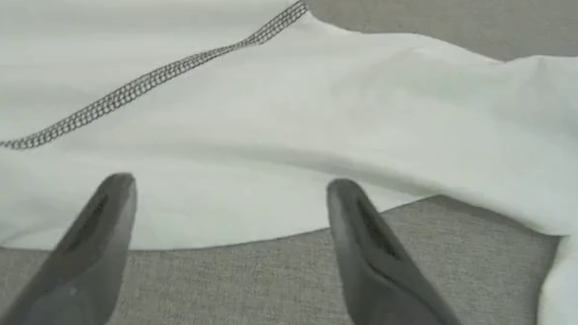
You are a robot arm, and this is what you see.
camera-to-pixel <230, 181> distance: 20.3 cm
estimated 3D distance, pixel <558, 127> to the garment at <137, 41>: 21.6 cm
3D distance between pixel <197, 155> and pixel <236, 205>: 2.9 cm
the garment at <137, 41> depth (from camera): 23.0 cm
